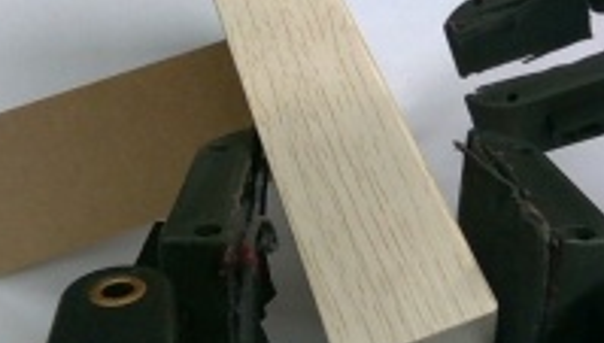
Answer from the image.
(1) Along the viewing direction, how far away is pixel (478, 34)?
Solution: The depth of pixel (478, 34) is 0.185 m.
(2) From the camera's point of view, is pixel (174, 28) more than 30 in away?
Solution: No.
